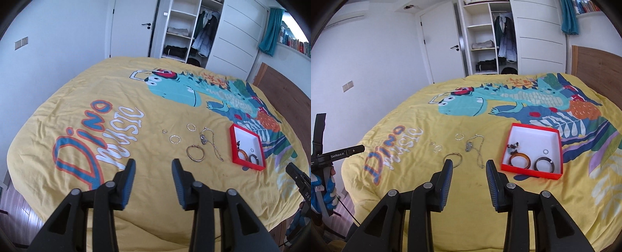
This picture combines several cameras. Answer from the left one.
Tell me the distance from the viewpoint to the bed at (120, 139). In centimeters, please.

37.8 cm

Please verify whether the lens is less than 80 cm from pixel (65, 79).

No

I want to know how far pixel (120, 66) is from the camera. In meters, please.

0.866 m

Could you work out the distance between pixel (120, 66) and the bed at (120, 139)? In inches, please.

30.4 in

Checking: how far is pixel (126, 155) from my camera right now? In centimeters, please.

34.6 cm

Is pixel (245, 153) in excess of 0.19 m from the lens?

Yes

